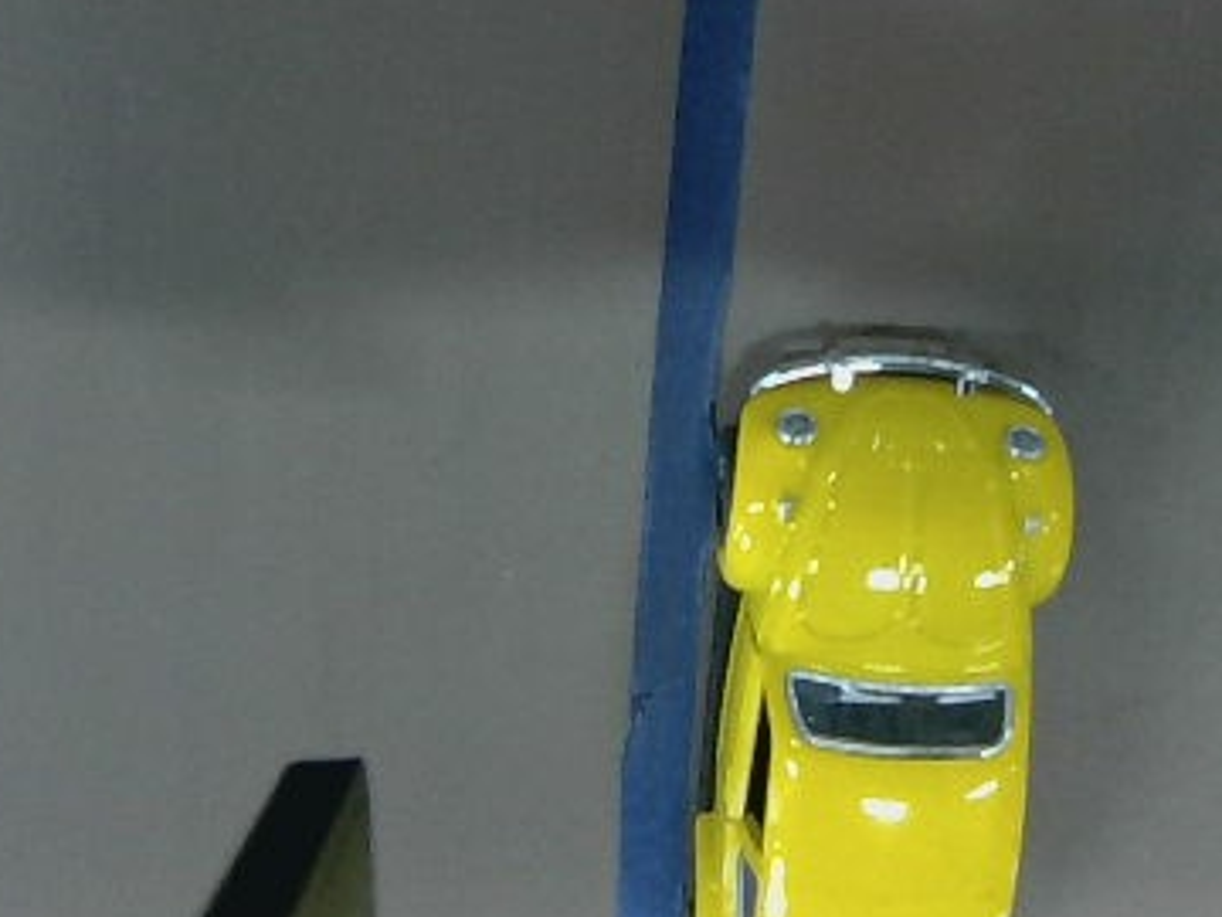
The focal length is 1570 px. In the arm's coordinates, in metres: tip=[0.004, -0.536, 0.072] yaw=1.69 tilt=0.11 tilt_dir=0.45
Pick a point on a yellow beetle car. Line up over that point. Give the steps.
Yellow beetle car: pixel (894, 548)
Going straight down, the gripper lands at: (802, 590)
Gap right in the image ≈ 0.013 m
Gap up in the image ≈ 0.005 m
Image right, in the arm's axes = (cos(yaw), sin(yaw)) = (cos(1.69), sin(1.69)) = (-0.119, 0.993)
Image up, in the arm's axes = (-sin(yaw), cos(yaw)) = (-0.993, -0.119)
Move = gap right × image right + gap up × image up = 0.013 × (-0.119, 0.993) + 0.005 × (-0.993, -0.119) = (-0.007, 0.012) m
Goal = tip + move = (0.004, -0.536) + (-0.007, 0.012) = (-0.003, -0.524) m
Length of the move = √((-0.007)² + 0.012²) = 0.014 m
Already lined up (within 0.02 m)? 0.014 < 0.02, so yes
